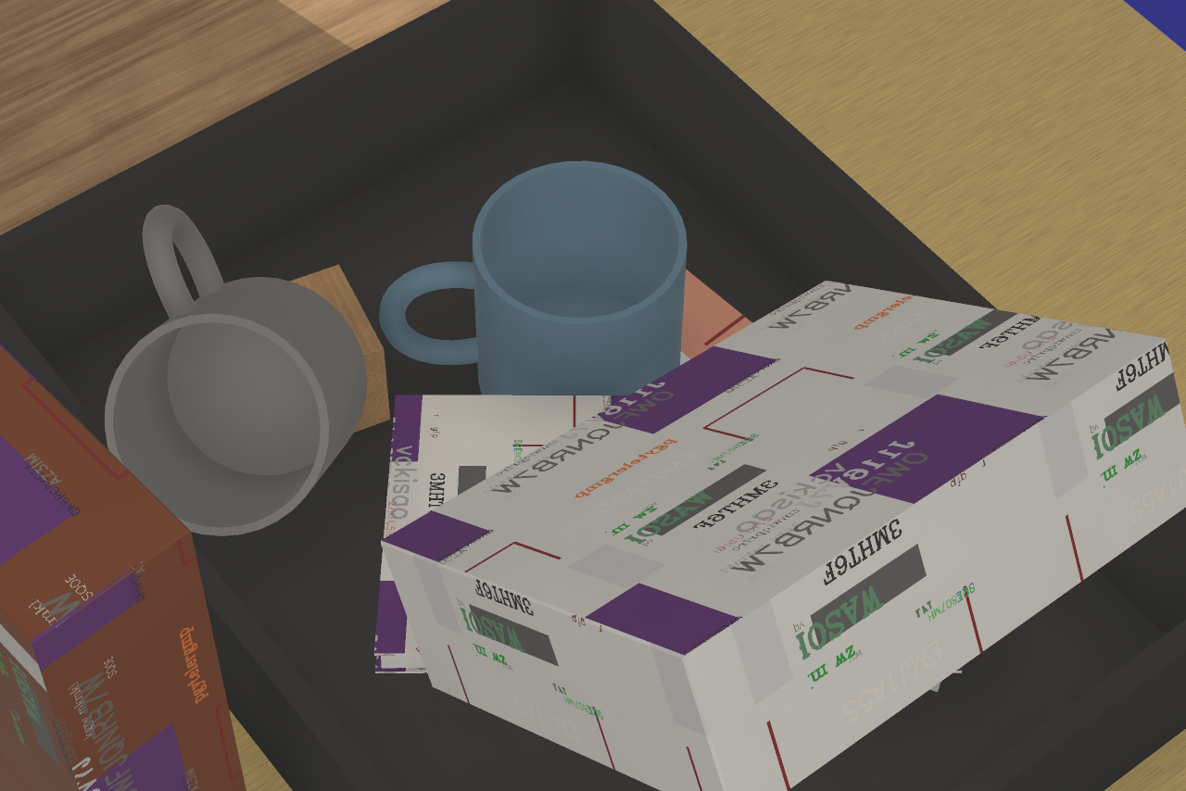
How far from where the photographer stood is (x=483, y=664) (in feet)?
2.58

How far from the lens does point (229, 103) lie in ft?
6.27

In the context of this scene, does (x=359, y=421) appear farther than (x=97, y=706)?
Yes

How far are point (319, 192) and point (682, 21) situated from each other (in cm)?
19.5

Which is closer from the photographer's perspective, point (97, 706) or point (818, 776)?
point (97, 706)

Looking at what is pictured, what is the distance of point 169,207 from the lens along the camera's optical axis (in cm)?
87.5

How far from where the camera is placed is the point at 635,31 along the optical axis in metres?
1.03

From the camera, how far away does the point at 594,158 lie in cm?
106.4

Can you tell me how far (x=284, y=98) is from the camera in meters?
0.98

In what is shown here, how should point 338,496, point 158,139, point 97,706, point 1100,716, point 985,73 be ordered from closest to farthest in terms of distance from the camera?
point 97,706 < point 1100,716 < point 338,496 < point 985,73 < point 158,139

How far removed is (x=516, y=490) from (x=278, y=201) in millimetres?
255

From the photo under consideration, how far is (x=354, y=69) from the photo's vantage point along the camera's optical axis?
3.262 feet

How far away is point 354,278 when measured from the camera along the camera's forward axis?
1023 mm

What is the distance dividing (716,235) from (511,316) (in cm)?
15.2

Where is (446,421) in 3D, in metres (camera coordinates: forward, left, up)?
(0.922, 0.054, -0.010)

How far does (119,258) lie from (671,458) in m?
0.28

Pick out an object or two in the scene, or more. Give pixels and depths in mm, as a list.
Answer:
- mug (562, 269): 999 mm

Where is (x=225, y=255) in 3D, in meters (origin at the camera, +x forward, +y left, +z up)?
(1.020, 0.150, 0.057)
